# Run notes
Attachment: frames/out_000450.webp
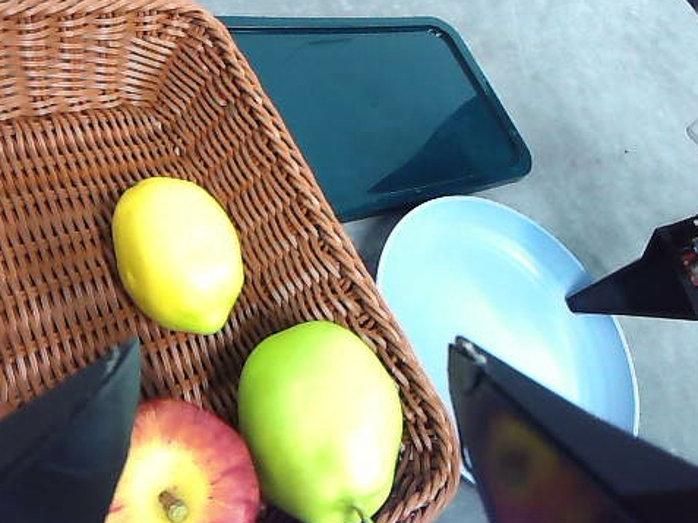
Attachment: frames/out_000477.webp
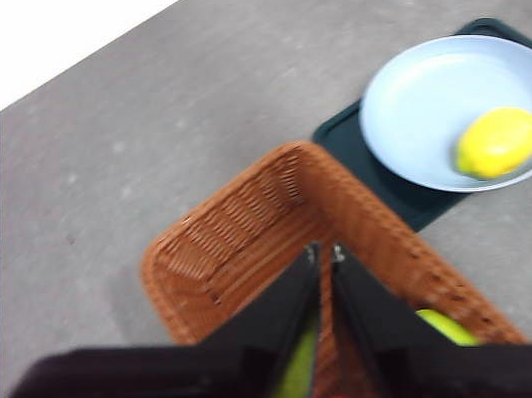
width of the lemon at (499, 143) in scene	3 inches
